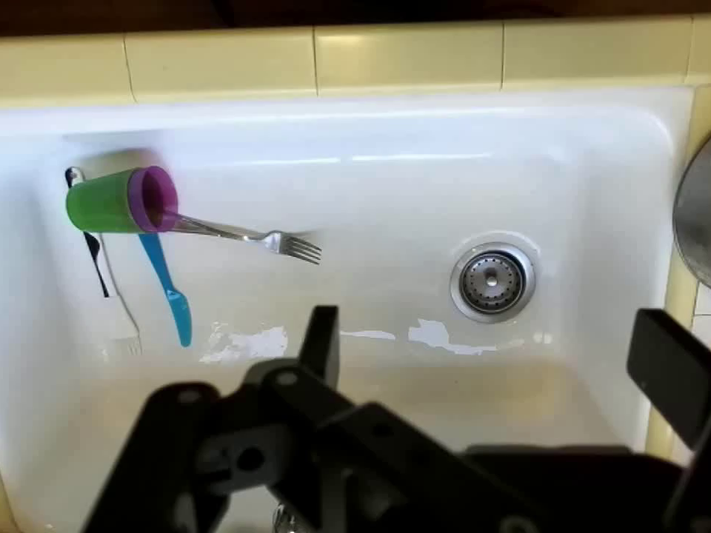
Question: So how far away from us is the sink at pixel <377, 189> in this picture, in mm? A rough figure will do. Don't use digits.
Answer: six hundred sixty-seven millimetres

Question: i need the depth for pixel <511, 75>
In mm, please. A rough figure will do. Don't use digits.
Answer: four hundred fifty-four millimetres

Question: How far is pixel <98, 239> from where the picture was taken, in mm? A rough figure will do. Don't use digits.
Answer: six hundred eighty-nine millimetres

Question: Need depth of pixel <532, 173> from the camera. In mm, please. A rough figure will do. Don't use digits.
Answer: six hundred fifty-four millimetres

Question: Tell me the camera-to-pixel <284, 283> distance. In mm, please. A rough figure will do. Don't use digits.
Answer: seven hundred thirteen millimetres

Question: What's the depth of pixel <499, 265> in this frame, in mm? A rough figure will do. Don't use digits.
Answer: seven hundred millimetres

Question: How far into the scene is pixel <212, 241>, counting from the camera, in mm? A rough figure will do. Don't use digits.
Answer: six hundred ninety-six millimetres

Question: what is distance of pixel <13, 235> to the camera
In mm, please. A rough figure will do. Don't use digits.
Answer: six hundred twenty-four millimetres

